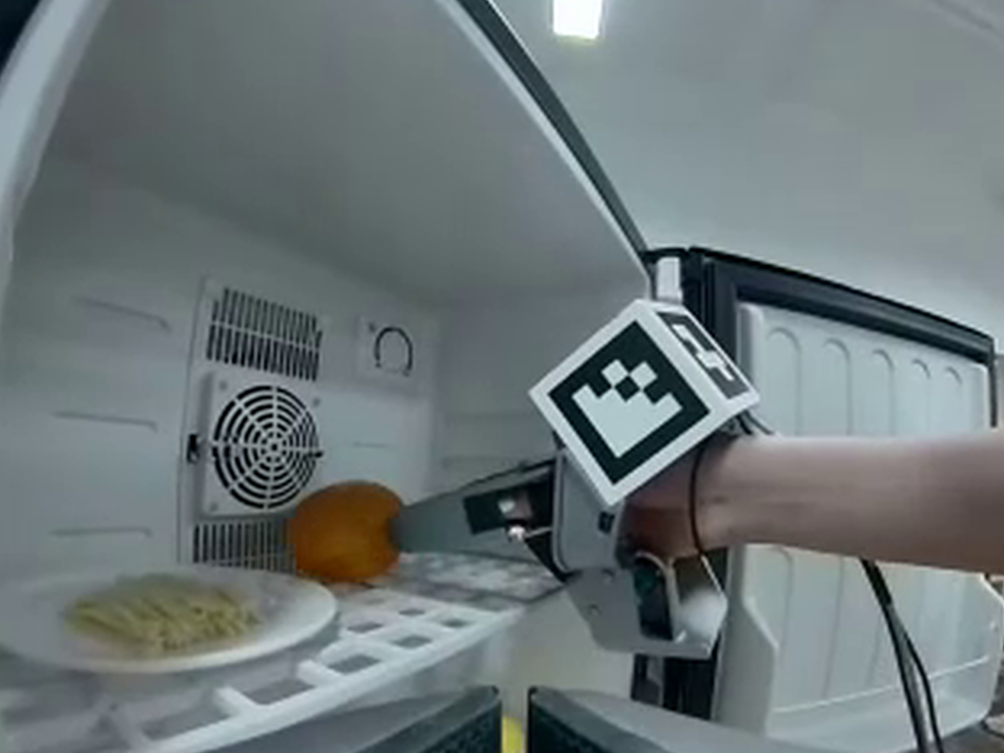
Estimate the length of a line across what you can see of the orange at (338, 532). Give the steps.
Real size ≈ 6.3 cm
Edge pixels: (287, 529), (393, 536)
Apparent size = sqrt((393 - 287)^2 + (536 - 529)^2) = 106 px
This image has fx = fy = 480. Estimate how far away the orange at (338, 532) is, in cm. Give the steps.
Distance from the camera = focal length * real size / apparent size = 480 * 6.3 / 106 = 28.5 cm
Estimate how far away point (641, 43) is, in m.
1.884
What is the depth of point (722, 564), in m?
0.336
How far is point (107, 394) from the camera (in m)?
0.215
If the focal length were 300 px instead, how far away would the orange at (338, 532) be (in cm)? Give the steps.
Distance from the camera = focal length * real size / apparent size = 300 * 6.3 / 106 = 17.8 cm
